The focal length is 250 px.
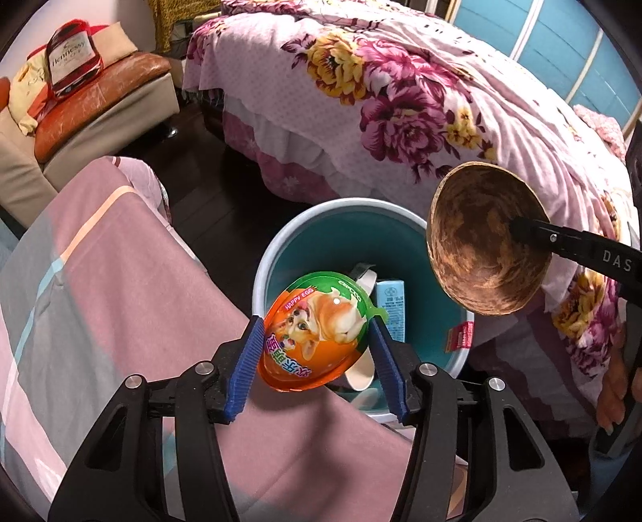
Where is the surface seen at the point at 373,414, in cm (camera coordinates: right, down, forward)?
(5.2, 13.4, 18.2)

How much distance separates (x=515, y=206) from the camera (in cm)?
13.3

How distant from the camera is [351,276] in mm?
361

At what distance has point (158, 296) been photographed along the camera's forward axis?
0.504ft

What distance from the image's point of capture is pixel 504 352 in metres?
0.368

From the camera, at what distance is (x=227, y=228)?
79.2 cm

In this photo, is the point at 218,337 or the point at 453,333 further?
the point at 453,333

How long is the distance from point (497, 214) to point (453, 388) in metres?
0.148

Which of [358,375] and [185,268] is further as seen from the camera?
[358,375]

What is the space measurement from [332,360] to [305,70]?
38.2 centimetres

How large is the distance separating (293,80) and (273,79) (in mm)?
45

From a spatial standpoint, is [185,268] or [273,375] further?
[185,268]

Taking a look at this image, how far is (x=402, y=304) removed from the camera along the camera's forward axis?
0.305 m

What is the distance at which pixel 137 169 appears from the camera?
1.045ft

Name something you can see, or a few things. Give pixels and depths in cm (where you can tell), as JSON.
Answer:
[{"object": "light blue carton", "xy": [391, 305]}, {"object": "sofa", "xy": [100, 100]}, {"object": "pink floral cover", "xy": [401, 100], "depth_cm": 24.4}, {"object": "blue trash bin", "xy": [277, 257], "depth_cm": 24.1}]

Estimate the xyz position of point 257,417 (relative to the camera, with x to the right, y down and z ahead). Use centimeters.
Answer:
(-3.6, 9.8, 12.9)

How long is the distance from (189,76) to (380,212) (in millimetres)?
618

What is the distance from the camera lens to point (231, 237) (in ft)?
2.559
